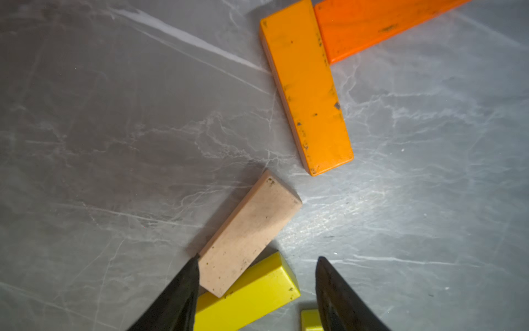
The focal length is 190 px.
Please report the left/right offset of the orange block seen at <357, 23> from the gripper. No need to be exact. Say it as you would aloud.
Answer:
five centimetres right
Looking down the gripper's axis, how far ahead of the tips is the yellow block seen at <291, 38>? No need to be exact. Say it as you would aloud.
Answer:
five centimetres
If the gripper were to line up with the yellow block seen at <291, 38>, would it shift left or right?
Answer:
right
Please estimate how far the orange block seen at <357, 23> lies ahead of the gripper tips along its pointing axis. No need to be exact. Say it as you would aloud.
Answer:
six centimetres
offset fingertips→the tan plank seen at <270, 203>, gripper frame, all three axes
No need to be exact. Say it as you would aloud.
Answer:
one centimetre right / one centimetre up / three centimetres forward
